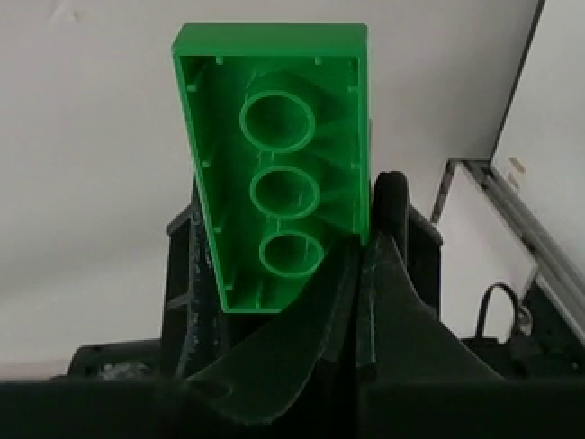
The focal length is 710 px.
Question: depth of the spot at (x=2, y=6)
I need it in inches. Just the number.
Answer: 25.1

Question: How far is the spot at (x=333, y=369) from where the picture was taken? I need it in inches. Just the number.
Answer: 3.2

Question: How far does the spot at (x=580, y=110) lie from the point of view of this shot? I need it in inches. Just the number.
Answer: 23.7

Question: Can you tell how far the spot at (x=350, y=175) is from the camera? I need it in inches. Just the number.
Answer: 5.4

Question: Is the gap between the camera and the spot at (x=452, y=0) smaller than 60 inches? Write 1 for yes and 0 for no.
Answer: 1

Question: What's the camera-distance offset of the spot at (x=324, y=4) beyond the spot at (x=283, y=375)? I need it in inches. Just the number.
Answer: 24.1

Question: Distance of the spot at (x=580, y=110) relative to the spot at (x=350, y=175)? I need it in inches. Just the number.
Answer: 21.0

